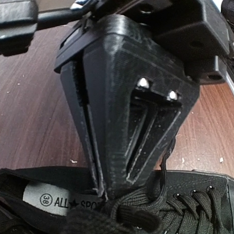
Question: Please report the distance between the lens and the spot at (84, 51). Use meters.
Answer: 0.07 meters

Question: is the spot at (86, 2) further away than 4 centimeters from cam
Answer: yep

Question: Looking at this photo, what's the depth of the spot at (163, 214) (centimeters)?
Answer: 11 centimeters

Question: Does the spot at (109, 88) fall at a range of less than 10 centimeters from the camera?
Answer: yep

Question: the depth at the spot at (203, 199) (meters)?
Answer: 0.12 meters

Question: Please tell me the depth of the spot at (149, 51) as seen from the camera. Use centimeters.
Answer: 7 centimeters

